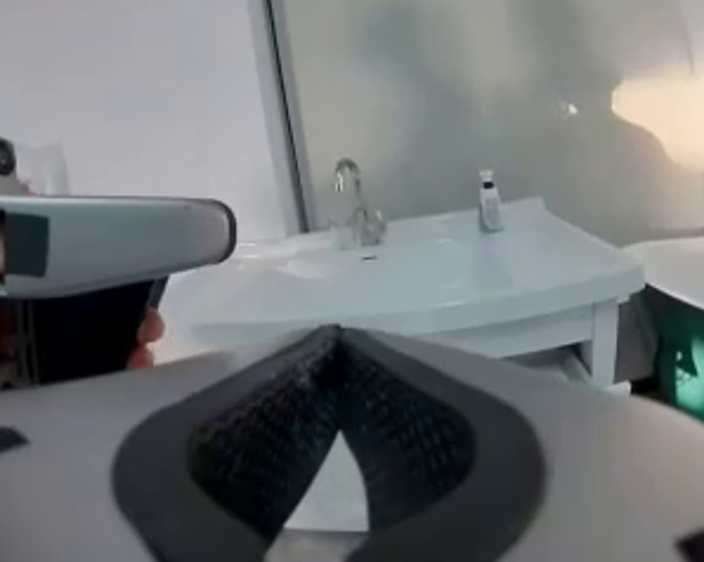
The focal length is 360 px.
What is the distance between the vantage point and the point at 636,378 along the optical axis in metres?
1.051

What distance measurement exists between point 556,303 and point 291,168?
2.791 feet

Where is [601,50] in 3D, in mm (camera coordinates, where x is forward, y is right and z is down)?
(816, 808, -667)

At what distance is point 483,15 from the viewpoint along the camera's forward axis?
82.9 centimetres

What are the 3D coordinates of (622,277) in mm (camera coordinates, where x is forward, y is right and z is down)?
(481, 410, 20)

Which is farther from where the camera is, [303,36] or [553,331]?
[303,36]

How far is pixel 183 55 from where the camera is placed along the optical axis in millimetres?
862

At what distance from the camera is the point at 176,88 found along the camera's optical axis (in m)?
0.906

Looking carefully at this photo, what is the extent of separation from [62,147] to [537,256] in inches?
61.04

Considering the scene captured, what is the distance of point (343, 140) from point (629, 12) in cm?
106.3

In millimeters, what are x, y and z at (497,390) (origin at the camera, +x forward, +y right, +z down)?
(80, 32, 26)

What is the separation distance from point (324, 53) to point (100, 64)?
793 mm

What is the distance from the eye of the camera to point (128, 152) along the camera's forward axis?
1013 millimetres

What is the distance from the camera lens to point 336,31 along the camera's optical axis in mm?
908

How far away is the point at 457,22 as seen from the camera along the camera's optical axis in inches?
33.46

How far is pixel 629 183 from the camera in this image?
38.34 inches

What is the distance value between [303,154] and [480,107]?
1.913 feet

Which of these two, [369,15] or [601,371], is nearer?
[601,371]

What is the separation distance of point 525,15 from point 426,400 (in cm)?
120.7

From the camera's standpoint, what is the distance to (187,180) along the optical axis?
1015mm

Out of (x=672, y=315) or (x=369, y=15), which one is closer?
(x=672, y=315)
